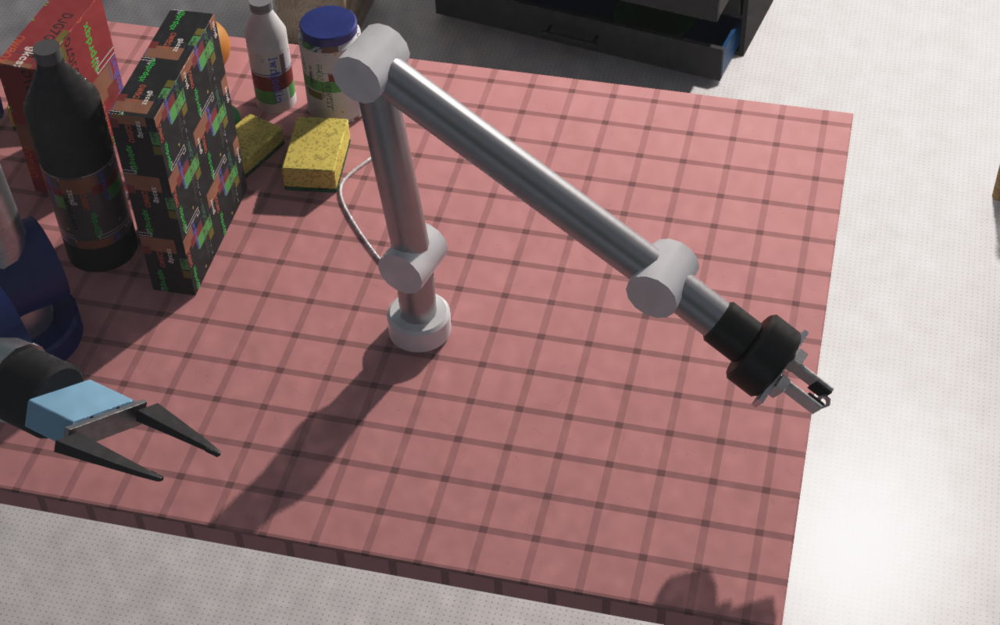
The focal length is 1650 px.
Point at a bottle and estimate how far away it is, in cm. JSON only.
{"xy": [269, 58], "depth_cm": 217.4}
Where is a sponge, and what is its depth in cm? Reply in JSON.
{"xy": [316, 155], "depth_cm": 211.8}
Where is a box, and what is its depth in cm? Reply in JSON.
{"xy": [180, 150], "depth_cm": 188.7}
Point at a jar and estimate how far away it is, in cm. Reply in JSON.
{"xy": [319, 55], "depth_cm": 212.8}
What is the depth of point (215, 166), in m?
2.01
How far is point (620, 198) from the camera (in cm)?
210.0
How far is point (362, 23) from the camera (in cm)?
379.5
